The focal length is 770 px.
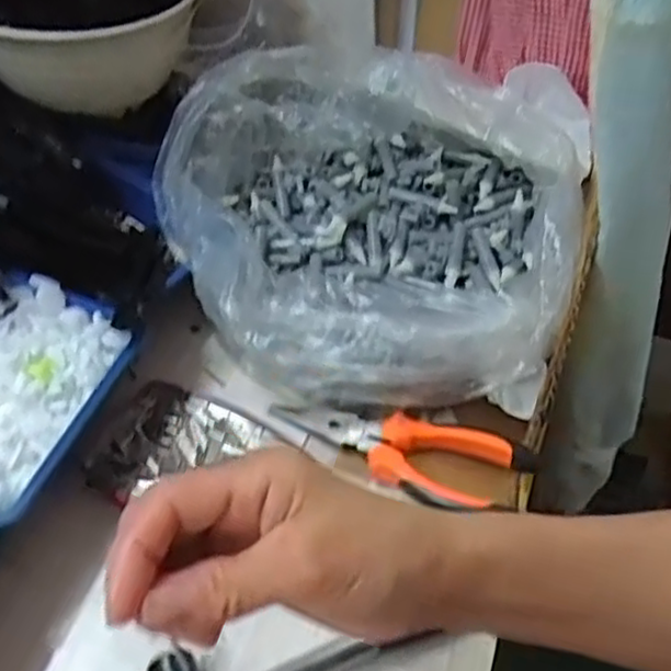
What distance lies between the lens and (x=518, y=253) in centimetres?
50.3

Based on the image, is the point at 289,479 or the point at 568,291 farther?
the point at 568,291

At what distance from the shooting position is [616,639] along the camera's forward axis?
0.989 ft

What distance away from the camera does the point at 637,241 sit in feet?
1.49

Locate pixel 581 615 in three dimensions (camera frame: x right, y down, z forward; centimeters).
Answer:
(9.5, 10.8, 29.3)

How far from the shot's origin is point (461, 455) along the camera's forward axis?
0.44 meters

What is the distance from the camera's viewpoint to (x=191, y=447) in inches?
17.79

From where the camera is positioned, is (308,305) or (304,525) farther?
(308,305)

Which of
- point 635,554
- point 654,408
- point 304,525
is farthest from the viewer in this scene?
point 654,408

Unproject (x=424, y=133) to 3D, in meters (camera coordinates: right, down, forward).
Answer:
(0.063, -0.143, 0.539)

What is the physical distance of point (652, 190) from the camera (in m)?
0.44

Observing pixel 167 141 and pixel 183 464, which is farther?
pixel 167 141

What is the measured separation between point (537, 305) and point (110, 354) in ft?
0.80

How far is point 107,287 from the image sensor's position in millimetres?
469

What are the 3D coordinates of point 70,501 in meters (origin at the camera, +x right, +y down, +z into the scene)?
(-0.140, 0.088, 0.417)

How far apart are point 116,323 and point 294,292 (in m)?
0.10

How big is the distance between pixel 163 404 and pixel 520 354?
0.701 feet

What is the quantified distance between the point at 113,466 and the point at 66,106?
0.25m

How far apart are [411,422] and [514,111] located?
21.0cm

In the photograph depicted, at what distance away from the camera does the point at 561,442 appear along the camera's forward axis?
0.56 m

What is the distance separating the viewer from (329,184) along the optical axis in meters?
0.53

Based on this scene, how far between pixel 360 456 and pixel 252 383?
0.280 ft

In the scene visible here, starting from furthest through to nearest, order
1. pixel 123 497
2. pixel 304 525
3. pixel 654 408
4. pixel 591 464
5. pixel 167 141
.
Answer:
pixel 654 408
pixel 591 464
pixel 167 141
pixel 123 497
pixel 304 525
